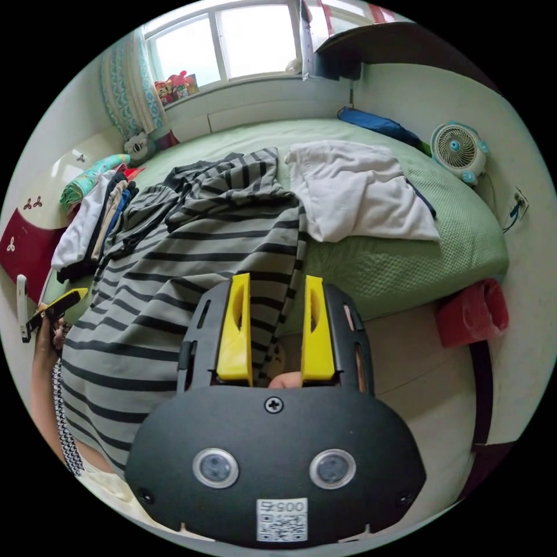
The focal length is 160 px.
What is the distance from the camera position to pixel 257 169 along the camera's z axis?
0.28 meters

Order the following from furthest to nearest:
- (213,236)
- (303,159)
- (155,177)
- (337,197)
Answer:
(155,177), (303,159), (213,236), (337,197)

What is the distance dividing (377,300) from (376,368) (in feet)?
1.67

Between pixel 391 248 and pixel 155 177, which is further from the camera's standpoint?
pixel 155 177

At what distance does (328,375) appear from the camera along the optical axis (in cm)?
6.0

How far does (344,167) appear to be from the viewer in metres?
0.25

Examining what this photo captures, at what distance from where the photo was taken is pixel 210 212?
0.788ft

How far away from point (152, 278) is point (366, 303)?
0.34 m

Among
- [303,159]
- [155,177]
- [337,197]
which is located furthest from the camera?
[155,177]

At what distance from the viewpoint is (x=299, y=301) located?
22.2cm

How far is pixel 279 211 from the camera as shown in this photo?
0.23 metres

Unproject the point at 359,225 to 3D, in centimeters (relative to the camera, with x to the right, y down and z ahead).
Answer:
(10.8, -7.7, 20.1)

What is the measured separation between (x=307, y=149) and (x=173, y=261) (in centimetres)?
33.8

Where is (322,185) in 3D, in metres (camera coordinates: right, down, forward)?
(0.066, -0.153, 0.226)

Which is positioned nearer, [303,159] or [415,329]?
[303,159]

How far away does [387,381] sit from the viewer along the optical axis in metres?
0.50

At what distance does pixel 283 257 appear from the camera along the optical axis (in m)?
0.20

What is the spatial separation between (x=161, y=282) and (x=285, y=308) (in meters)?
0.20

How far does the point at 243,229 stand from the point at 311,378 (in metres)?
0.22

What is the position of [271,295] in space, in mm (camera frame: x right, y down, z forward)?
(-13, 17, 212)

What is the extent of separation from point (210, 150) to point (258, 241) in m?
0.73

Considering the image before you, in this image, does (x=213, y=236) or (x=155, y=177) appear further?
(x=155, y=177)

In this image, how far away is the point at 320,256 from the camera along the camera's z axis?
0.701 feet
